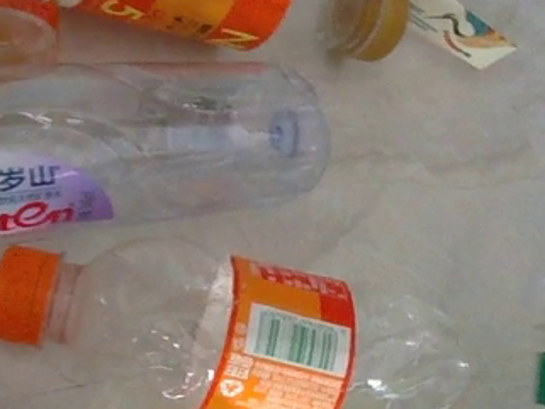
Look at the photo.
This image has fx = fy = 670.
> What distance separates the spot at (410, 189) from the camera (inches)?
~13.2 inches
> distance from the spot at (136, 255) to the spot at (374, 348) (inches)?
~3.2 inches
> What depth does the camera see the spot at (7, 219) at (inches)?
~7.4 inches
> am i right that the spot at (469, 94) is further from camera than the spot at (51, 73)
Yep
> Find the distance between the spot at (501, 330) and the camera. Report lengths in inches.
~13.5 inches
